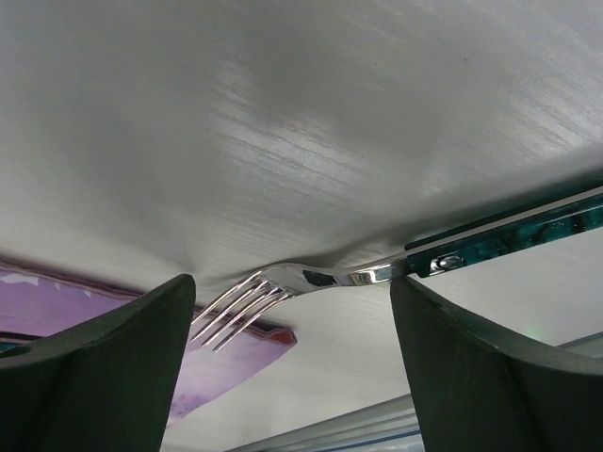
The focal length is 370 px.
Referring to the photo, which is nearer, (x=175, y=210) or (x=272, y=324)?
(x=175, y=210)

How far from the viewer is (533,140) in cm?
9.2

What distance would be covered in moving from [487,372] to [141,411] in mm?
87

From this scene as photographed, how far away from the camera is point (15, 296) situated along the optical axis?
6.55 inches

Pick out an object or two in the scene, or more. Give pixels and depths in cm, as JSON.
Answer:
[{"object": "fork", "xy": [312, 278], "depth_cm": 14.2}, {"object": "teal handle", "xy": [509, 240], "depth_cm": 11.8}]

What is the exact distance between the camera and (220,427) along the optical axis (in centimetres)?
42.8

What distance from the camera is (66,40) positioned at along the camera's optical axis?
77 mm

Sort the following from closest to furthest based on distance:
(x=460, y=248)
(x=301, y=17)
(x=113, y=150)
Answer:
(x=301, y=17)
(x=113, y=150)
(x=460, y=248)

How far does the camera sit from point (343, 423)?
374 millimetres

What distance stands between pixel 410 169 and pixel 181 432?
0.498 m

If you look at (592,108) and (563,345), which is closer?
(592,108)

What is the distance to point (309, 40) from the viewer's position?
7.5 cm

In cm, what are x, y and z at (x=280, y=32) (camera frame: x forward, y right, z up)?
(7.4, -0.4, 4.0)

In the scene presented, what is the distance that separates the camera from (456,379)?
9.0 cm

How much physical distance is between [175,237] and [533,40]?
11.5 centimetres

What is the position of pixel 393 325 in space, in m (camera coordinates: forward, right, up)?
(0.180, 0.045, -0.047)

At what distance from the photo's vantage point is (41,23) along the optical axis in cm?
7.5

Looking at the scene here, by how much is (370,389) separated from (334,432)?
18.2 cm
